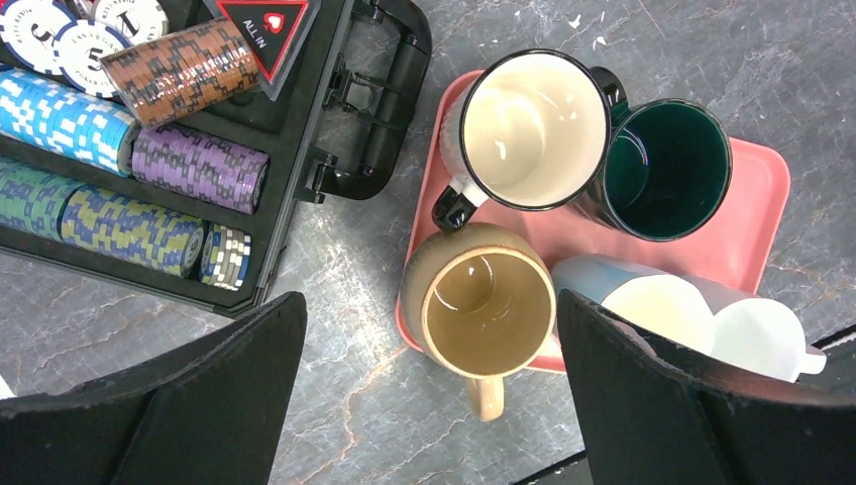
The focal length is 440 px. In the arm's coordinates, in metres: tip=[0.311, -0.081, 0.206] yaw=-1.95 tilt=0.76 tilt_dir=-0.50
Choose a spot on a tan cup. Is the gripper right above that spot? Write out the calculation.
Tan cup: at (476, 295)
Where the gripper would land: (403, 234)
Offset right in the image ≈ 0.056 m
Offset up in the image ≈ -0.048 m
Image right, in the arm's axes = (cos(yaw), sin(yaw)) = (cos(-1.95), sin(-1.95)) = (-0.370, -0.929)
Image up, in the arm's axes = (-sin(yaw), cos(yaw)) = (0.929, -0.370)
Move = offset right · image right + offset up · image up = 0.056 · (-0.370, -0.929) + (-0.048) · (0.929, -0.370) = (-0.065, -0.034) m
New position = tip + move = (0.311, -0.081) + (-0.065, -0.034) = (0.246, -0.115) m
Distance to move = √((-0.065)² + (-0.034)²) = 0.073 m
Lined up (within 0.02 m)? 0.073 ≥ 0.02, so no
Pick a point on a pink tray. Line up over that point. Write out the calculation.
Pink tray: at (723, 253)
Where the gripper would land: (403, 234)
Offset right in the image ≈ 0.279 m
Offset up in the image ≈ -0.023 m
Image right, in the arm's axes = (cos(yaw), sin(yaw)) = (cos(-1.95), sin(-1.95)) = (-0.370, -0.929)
Image up, in the arm's axes = (-sin(yaw), cos(yaw)) = (0.929, -0.370)
Move = offset right · image right + offset up · image up = 0.279 · (-0.370, -0.929) + (-0.023) · (0.929, -0.370) = (-0.125, -0.251) m
New position = tip + move = (0.311, -0.081) + (-0.125, -0.251) = (0.186, -0.332) m
Distance to move = √((-0.125)² + (-0.251)²) = 0.280 m
Lined up before moving (within 0.02 m)? 0.280 ≥ 0.02, so no
